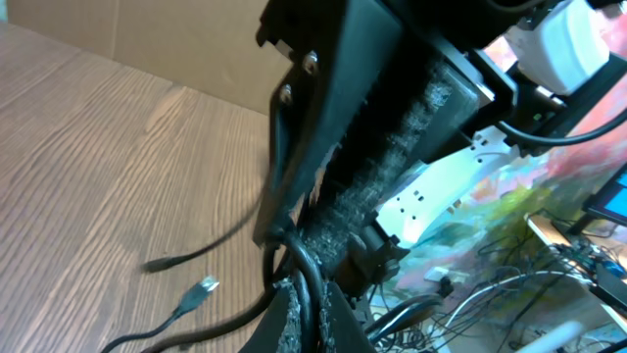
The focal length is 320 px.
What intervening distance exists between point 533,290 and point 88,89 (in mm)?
1632

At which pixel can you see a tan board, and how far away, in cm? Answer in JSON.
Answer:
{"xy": [176, 39], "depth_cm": 77.8}

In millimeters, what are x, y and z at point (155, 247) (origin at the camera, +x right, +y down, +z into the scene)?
(-233, 103, 464)

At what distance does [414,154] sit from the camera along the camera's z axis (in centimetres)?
10.3

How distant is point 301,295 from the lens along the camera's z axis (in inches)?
3.18

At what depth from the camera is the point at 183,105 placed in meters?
0.78

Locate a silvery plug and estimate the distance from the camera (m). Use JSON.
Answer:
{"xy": [205, 287], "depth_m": 0.451}

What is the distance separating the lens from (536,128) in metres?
0.37

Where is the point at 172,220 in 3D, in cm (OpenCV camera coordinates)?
(-22.9, 7.0, 51.4)

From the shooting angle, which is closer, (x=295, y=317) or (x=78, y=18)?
(x=295, y=317)

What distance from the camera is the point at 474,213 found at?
4.496 ft

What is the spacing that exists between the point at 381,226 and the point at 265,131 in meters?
0.51

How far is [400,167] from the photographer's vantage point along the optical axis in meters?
0.10

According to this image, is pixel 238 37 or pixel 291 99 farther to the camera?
pixel 238 37

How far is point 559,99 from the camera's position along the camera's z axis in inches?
13.86

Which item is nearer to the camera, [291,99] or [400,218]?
[291,99]

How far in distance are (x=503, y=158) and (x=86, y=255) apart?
0.54 metres

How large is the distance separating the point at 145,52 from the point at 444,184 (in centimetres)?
77.2

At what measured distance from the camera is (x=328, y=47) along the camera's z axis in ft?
0.32
